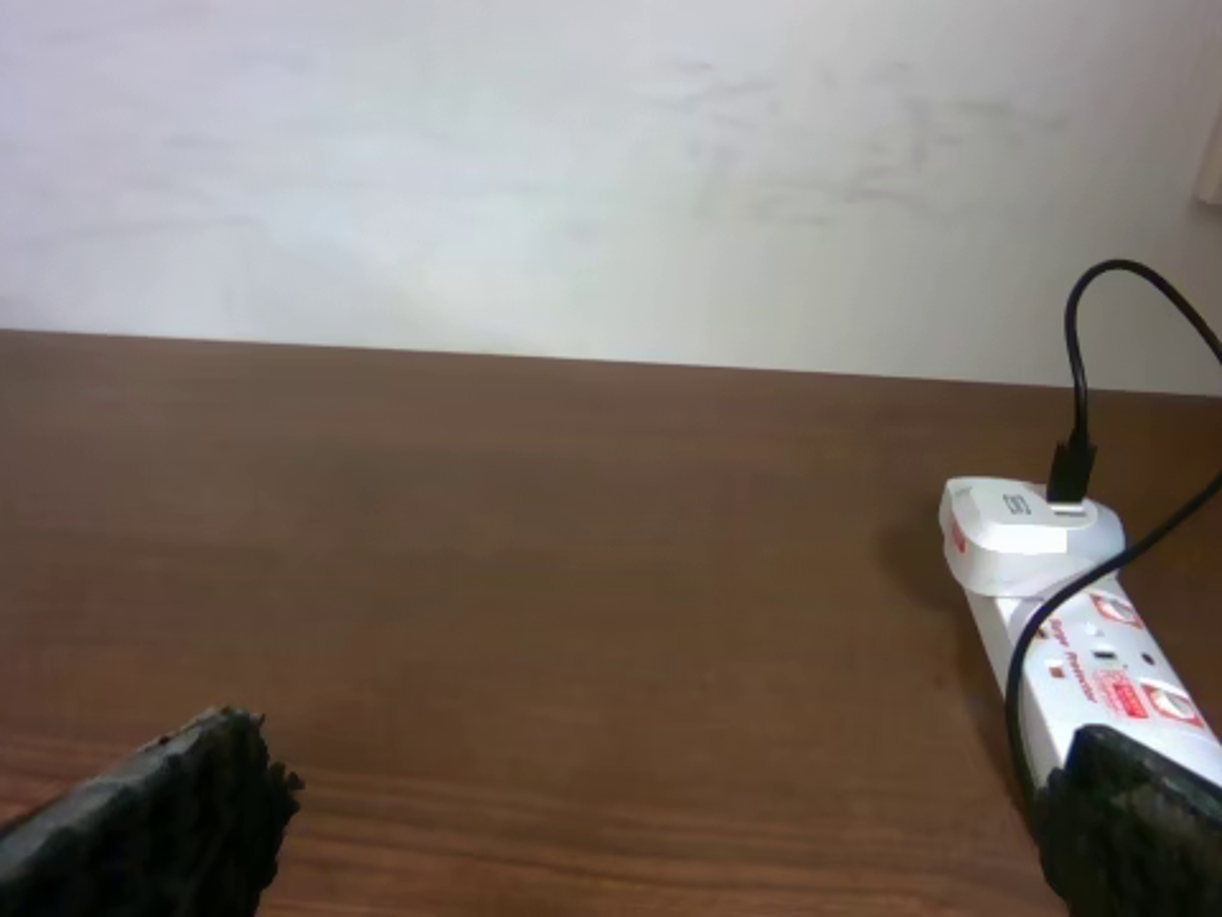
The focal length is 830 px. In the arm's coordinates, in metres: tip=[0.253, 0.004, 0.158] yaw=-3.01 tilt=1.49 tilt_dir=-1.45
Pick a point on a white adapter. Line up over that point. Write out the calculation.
White adapter: at (1024, 543)
Spot straight below the gripper: below the image
Gap right in the image ≈ 0.151 m
Gap up in the image ≈ 0.218 m
Image right, in the arm's axes = (cos(yaw), sin(yaw)) = (cos(-3.01), sin(-3.01)) = (-0.991, -0.131)
Image up, in the arm's axes = (-sin(yaw), cos(yaw)) = (0.131, -0.991)
Move = gap right × image right + gap up × image up = 0.151 × (-0.991, -0.131) + 0.218 × (0.131, -0.991) = (-0.121, -0.236) m
Goal = tip + move = (0.253, 0.004) + (-0.121, -0.236) = (0.132, -0.232) m
Length of the move = √((-0.121)² + (-0.236)²) = 0.265 m
Lined up before the move (within 0.02 m)? 0.265 ≥ 0.02, so no
